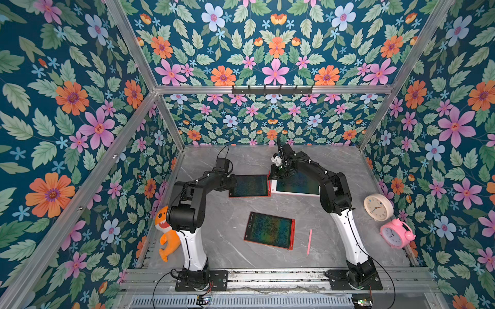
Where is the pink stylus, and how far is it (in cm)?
(309, 243), 84.5 cm
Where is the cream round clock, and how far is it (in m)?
(379, 207), 0.871 m
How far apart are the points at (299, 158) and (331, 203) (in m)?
0.24
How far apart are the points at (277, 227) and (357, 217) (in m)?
0.40
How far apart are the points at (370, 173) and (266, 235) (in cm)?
74.9
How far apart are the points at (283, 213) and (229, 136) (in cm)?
59.3
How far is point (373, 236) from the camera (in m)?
0.86
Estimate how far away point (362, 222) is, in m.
0.91
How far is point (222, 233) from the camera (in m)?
0.89
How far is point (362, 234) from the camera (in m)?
0.88
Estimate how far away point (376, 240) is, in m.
0.85
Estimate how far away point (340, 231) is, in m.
0.68
